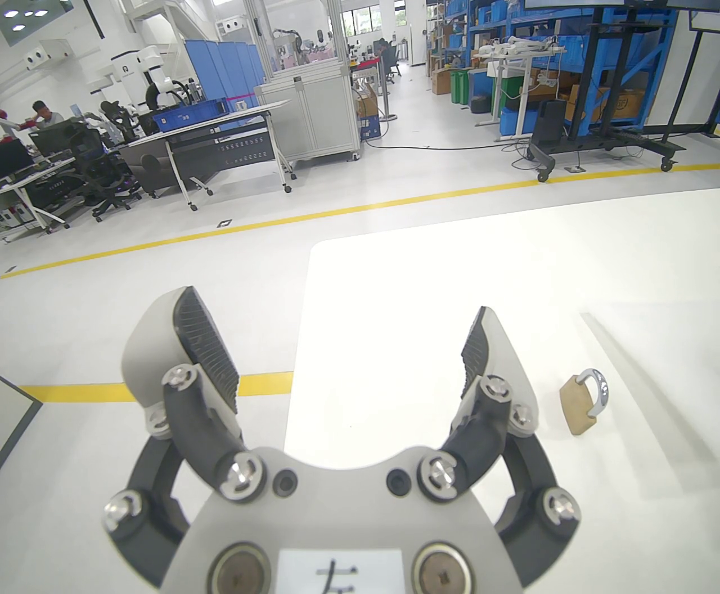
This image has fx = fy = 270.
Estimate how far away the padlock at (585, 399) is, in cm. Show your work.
Physical span ≈ 4.2 cm
Endpoints: (577, 375), (594, 424)
Span in the image = √((594 - 577)² + (424 - 375)²) = 52 px
Distance = focal length · physical span / span in the image = 270 · 4.2 / 52 = 21.8 cm
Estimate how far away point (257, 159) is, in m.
2.58
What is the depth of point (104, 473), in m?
0.96
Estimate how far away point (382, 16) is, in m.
4.89
